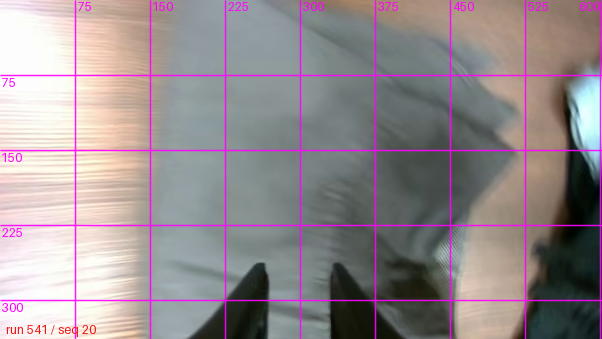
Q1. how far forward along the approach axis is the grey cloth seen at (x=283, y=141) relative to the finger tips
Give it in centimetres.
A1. It's 15.3cm.

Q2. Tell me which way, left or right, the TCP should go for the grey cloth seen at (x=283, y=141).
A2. Hmm, left.

